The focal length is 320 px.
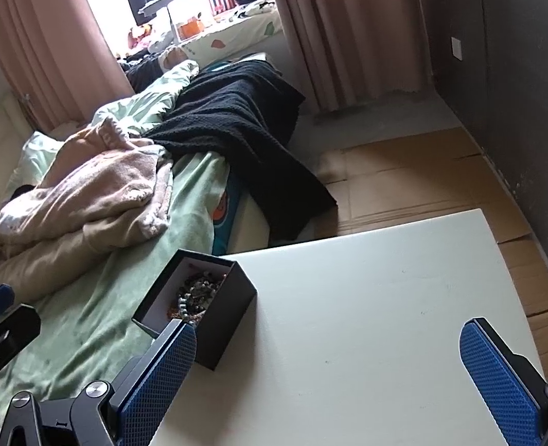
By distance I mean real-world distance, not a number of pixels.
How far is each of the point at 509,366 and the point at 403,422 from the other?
0.202 m

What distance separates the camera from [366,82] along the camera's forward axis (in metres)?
1.467

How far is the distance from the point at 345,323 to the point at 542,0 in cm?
76.7

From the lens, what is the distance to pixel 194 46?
5.023 feet

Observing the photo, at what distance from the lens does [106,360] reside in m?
0.386

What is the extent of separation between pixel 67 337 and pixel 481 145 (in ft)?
4.589

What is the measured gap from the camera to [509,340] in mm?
216

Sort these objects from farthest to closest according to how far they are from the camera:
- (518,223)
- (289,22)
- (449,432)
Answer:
(289,22) → (518,223) → (449,432)

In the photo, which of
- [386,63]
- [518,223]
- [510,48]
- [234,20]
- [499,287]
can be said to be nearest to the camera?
[499,287]

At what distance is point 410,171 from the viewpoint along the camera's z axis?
1.095 metres

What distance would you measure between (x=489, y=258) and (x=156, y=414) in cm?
33.6

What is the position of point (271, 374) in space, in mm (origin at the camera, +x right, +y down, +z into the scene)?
(-7, 154, 299)

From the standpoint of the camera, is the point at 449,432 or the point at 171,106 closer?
the point at 449,432

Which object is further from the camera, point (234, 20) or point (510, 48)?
point (234, 20)

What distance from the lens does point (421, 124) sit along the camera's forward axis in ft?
4.241

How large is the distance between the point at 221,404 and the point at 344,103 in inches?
61.39

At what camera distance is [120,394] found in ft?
0.235

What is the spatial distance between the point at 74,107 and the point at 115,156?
1.598 metres

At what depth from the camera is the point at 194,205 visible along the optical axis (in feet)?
2.023

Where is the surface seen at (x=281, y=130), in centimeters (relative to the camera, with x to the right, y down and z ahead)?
(2.1, -35.7, 119.6)

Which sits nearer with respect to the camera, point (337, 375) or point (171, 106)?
point (337, 375)

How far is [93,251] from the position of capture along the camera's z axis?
21.30 inches

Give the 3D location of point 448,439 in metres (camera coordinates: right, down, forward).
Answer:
(0.135, 0.179, 0.185)
